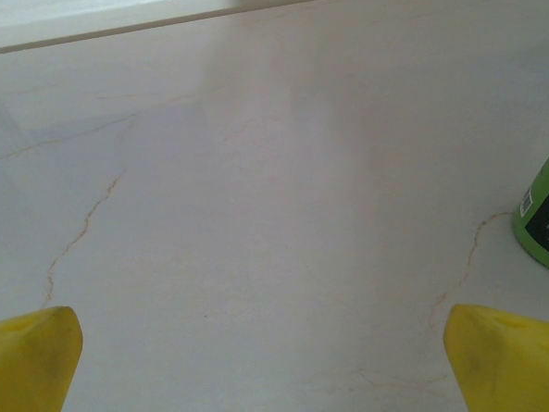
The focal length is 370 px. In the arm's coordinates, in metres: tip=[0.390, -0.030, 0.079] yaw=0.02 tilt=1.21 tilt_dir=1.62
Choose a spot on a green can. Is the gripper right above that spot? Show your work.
Green can: at (530, 221)
Going straight down, the gripper lands at: (278, 393)
Gap right in the image ~ 0.113 m
Gap up in the image ~ 0.058 m
Image right, in the arm's axes = (cos(yaw), sin(yaw)) = (cos(0.02), sin(0.02)) = (1.000, 0.020)
Image up, in the arm's axes = (-sin(yaw), cos(yaw)) = (-0.020, 1.000)
Move = gap right * image right + gap up * image up = 0.113 * (1.000, 0.020) + 0.058 * (-0.020, 1.000) = (0.112, 0.060) m
New position = tip + move = (0.390, -0.030) + (0.112, 0.060) = (0.502, 0.030) m
Distance to move = sqrt(0.112**2 + 0.060**2) = 0.127 m
Lined up (within 0.02 m)? 0.127 >= 0.02, so no
